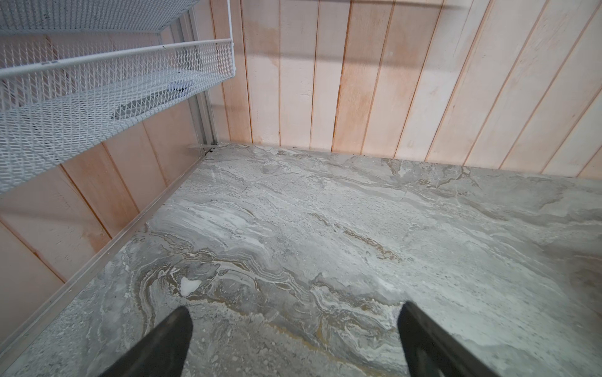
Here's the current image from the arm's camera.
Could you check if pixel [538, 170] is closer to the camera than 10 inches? no
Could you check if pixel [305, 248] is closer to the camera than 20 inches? yes
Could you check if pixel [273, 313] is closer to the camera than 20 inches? yes
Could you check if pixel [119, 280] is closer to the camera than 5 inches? no
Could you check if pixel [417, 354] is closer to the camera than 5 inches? yes
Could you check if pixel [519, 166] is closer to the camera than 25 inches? yes
